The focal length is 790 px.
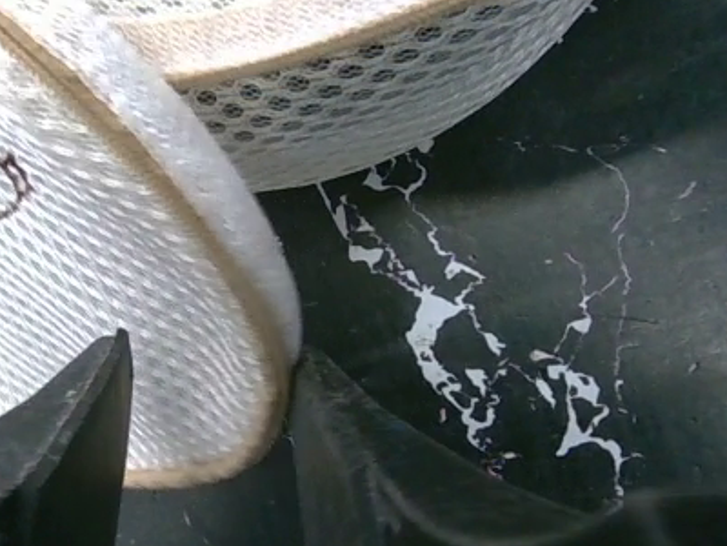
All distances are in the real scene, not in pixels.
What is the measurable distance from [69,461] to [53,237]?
0.05 m

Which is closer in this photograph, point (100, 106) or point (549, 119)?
point (100, 106)

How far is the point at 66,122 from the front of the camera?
0.10 meters

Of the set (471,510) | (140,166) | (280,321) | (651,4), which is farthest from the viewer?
(651,4)

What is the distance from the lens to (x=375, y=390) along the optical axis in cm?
18.7

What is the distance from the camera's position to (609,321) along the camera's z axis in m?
0.17

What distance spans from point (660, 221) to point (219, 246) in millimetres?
102

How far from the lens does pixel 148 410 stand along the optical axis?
5.83 inches

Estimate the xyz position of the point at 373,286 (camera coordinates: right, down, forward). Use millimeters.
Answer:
(2, 3, 186)

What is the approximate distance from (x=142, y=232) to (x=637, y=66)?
11.2 centimetres

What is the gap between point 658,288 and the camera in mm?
173

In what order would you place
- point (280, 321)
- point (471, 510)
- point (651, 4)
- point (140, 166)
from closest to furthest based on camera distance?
point (471, 510) < point (140, 166) < point (280, 321) < point (651, 4)

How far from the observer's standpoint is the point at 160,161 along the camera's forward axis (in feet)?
0.33

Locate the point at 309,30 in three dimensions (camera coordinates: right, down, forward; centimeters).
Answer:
(-0.7, -3.2, 10.3)

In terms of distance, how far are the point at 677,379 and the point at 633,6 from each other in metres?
0.08

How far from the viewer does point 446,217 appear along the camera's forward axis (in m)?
0.18

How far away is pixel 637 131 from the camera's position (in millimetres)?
173

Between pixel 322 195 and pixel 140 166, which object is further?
pixel 322 195

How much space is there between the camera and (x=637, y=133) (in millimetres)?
173

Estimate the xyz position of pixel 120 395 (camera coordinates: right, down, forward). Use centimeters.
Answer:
(-4.2, 2.1, 13.1)

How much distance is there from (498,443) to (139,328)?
3.46 inches

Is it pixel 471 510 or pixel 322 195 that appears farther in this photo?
pixel 322 195

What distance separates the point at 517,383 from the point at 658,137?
0.06 m
